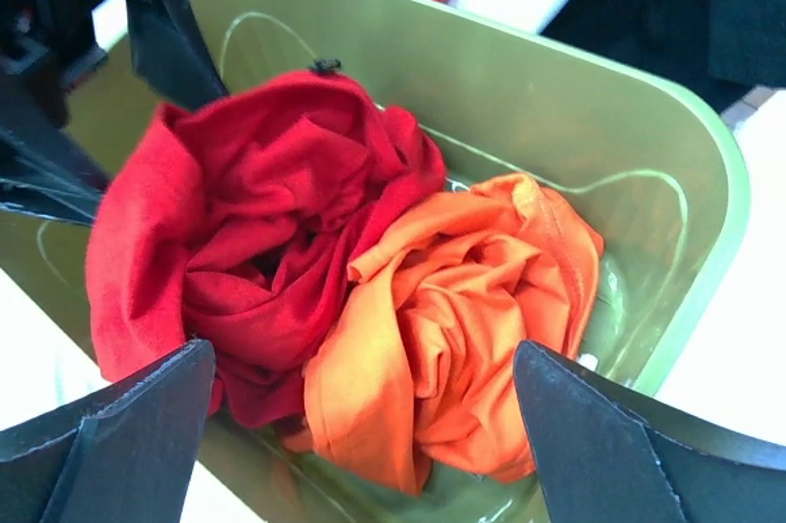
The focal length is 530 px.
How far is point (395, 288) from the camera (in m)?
0.284
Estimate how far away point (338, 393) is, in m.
0.266
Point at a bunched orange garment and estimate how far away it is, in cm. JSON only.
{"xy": [471, 307], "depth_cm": 29.4}
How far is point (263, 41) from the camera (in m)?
0.414
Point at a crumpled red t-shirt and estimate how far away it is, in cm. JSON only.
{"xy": [242, 214], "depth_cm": 26.9}
